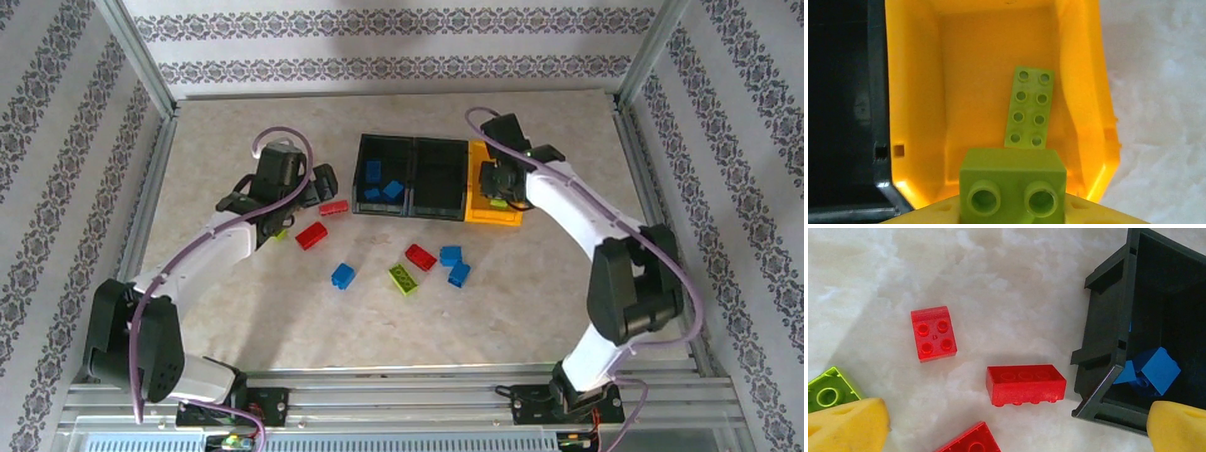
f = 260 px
Operator: How far is it from the fingertips to the lime brick near x=828, y=389?
(A) 0.044 m
(B) 0.321 m
(C) 0.085 m
(D) 0.165 m
Robot: D
